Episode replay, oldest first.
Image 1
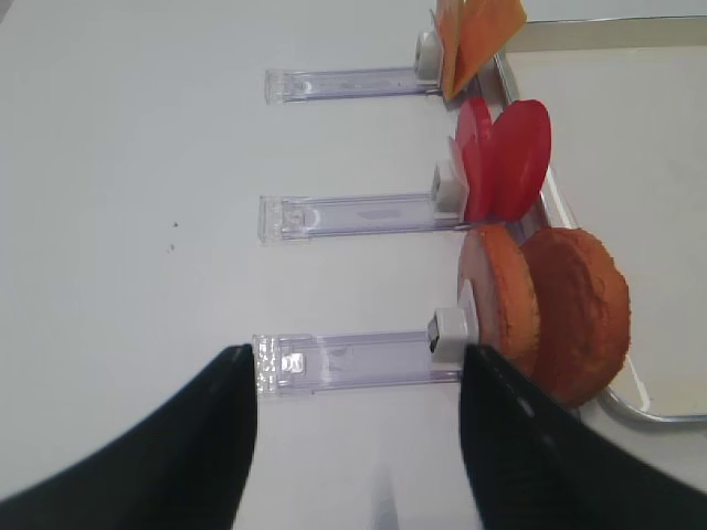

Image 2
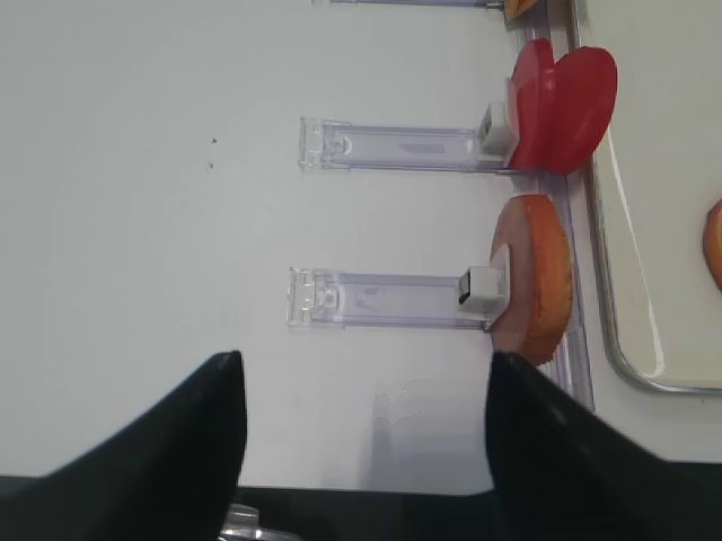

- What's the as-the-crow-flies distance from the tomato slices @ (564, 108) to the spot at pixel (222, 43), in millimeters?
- ~259mm
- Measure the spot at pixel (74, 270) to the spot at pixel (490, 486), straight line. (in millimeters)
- ~291mm
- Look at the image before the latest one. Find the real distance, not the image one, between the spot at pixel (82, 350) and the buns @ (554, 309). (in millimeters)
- ~282mm
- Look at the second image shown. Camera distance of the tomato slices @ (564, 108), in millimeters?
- ~343mm
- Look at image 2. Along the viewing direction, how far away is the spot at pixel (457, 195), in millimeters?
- ~388mm
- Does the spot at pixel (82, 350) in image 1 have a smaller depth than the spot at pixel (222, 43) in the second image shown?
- yes
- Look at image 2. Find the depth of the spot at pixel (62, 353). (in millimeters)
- ~344mm
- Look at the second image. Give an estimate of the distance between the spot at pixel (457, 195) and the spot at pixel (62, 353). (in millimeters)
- ~275mm
